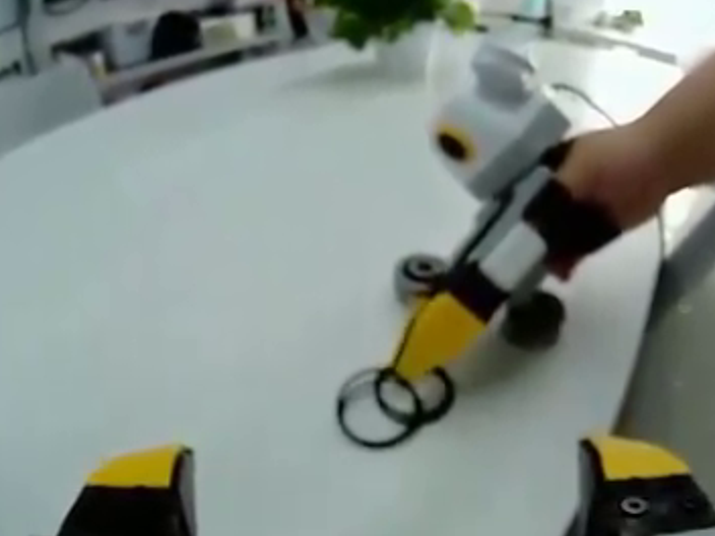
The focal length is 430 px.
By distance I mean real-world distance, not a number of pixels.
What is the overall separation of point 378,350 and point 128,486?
0.196m

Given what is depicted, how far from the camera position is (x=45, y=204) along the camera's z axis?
1.598ft

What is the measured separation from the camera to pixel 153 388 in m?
0.245

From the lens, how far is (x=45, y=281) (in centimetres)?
34.2

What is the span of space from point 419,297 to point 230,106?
659mm

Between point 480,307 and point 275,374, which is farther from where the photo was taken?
point 275,374

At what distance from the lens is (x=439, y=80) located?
864 millimetres

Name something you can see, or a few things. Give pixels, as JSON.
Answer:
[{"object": "rings", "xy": [397, 400]}]

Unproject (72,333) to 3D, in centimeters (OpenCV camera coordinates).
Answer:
(-22.5, 5.4, 28.5)

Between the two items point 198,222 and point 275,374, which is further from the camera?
point 198,222

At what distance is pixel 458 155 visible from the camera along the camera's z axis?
0.252 m

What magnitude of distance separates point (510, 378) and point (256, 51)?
2.926 metres

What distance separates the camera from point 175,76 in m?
2.353

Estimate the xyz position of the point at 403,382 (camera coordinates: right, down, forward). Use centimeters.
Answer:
(2.5, 6.5, 23.9)

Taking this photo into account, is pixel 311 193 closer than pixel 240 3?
Yes

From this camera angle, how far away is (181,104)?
0.840 metres

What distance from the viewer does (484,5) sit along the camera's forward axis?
4.346 metres

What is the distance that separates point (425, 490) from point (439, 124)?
0.203m
